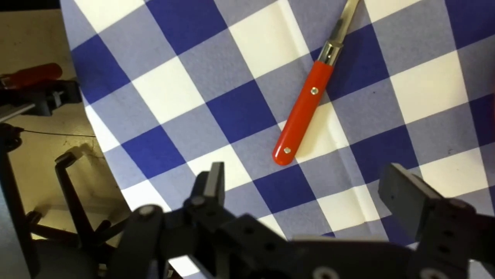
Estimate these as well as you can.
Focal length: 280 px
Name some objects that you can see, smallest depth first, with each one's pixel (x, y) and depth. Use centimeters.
1. red handled knife: [298, 121], 21.9 cm
2. blue checkered tablecloth: [171, 89], 22.8 cm
3. black office chair: [29, 249], 30.7 cm

